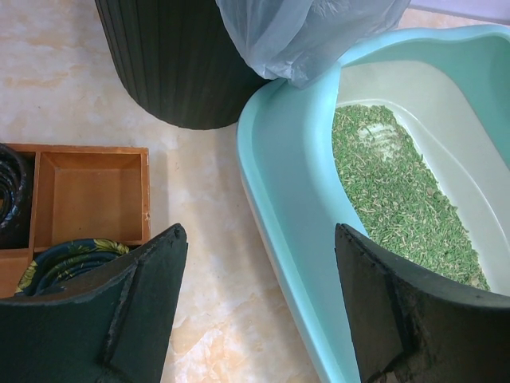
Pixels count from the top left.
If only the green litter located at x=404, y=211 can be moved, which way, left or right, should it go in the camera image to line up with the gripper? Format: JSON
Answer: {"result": "left"}
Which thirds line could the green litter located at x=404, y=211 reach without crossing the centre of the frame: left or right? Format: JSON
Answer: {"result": "right"}
